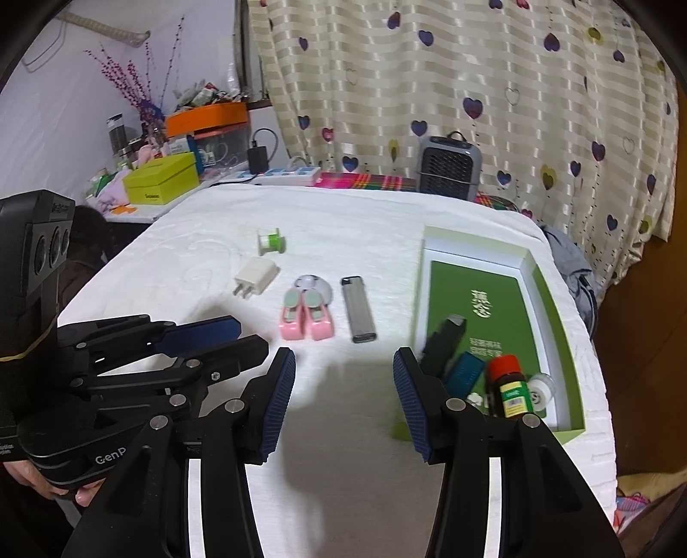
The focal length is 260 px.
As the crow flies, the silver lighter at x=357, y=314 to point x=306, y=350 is 57 mm.
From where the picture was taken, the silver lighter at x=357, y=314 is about 239 mm away.
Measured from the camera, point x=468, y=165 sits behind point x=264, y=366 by 166 mm.
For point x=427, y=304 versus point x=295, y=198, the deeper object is point x=295, y=198.
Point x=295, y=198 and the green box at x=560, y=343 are 454 mm apart.
